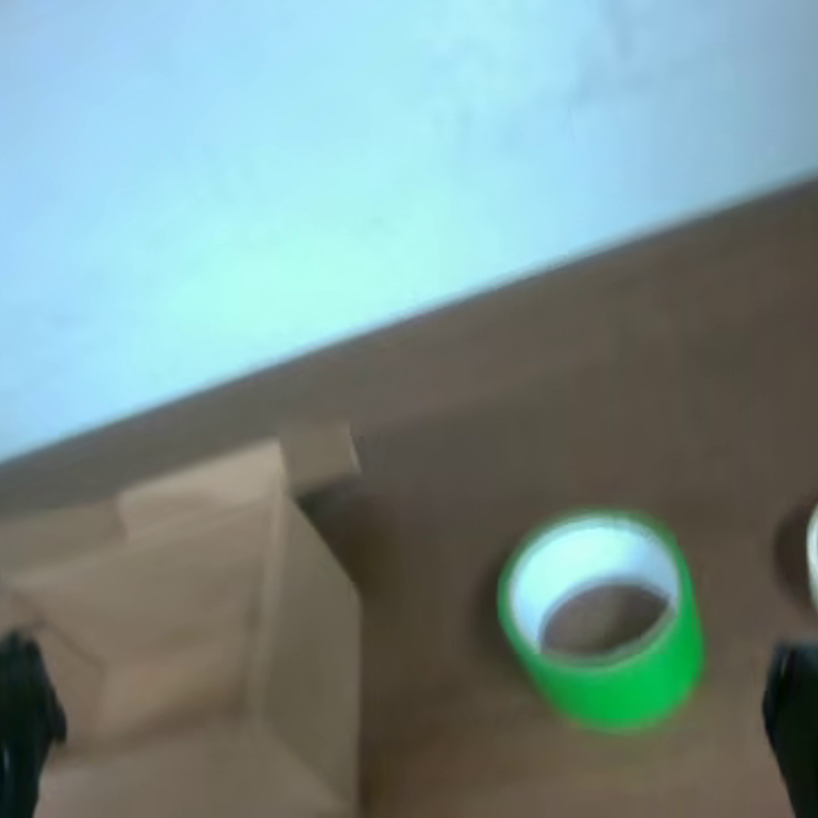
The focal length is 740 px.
left/right + up/down from the gripper's centerline to the green tape roll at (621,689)
Use centimeters.
8.7 centimeters to the right; 17.1 centimeters down
What depth does the camera see the box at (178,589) at in centimeters?
Approximately 44.3 centimeters
What's the sideways correction so the jaws line up with the box in centimeters?
14.5 centimeters to the left
Along the direction of approach, how far does the green tape roll lie ahead of the tips in centimeters?
Approximately 16.6 centimeters
